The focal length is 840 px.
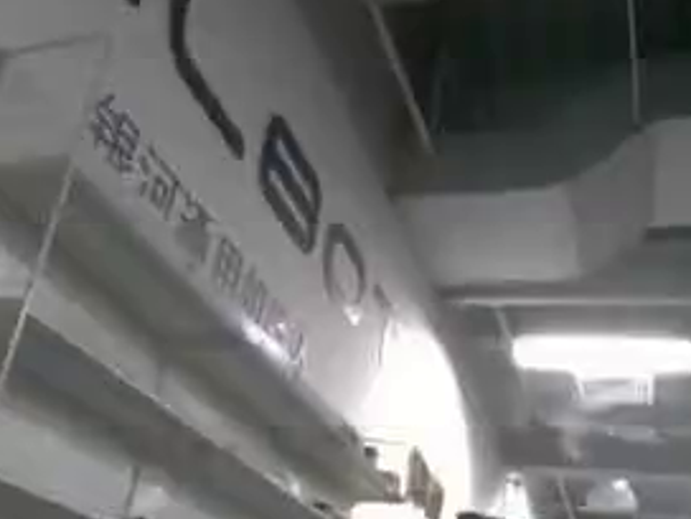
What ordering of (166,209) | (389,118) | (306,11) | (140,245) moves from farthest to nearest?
1. (389,118)
2. (306,11)
3. (166,209)
4. (140,245)

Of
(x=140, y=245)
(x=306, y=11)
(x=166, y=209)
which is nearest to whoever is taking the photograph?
(x=140, y=245)

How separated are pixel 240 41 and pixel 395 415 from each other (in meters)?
2.89

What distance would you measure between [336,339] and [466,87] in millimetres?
2191

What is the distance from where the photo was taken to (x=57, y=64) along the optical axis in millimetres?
2100

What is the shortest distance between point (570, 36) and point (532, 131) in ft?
1.95

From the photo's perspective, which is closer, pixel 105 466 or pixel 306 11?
pixel 105 466

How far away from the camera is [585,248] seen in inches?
227.94

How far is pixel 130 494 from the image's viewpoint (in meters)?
2.72

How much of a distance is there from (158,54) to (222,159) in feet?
1.86

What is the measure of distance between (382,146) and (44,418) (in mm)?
3427

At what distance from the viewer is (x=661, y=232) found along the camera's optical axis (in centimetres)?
651.0

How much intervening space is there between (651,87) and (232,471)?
3.75 m

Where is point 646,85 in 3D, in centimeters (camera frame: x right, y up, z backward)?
(180.2, 103.4, -536.3)

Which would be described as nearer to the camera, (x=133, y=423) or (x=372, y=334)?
(x=133, y=423)

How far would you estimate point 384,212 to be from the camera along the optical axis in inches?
214.17

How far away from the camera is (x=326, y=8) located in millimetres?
4520

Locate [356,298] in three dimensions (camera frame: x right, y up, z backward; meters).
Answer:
(0.057, -0.236, -4.929)

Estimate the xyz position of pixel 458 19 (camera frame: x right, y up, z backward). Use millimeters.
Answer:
(685, 1473, -5456)

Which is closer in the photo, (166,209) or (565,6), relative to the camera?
(166,209)

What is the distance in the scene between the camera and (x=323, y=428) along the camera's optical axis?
359.2cm

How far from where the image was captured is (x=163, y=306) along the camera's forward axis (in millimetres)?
2554

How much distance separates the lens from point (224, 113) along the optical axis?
346.6cm
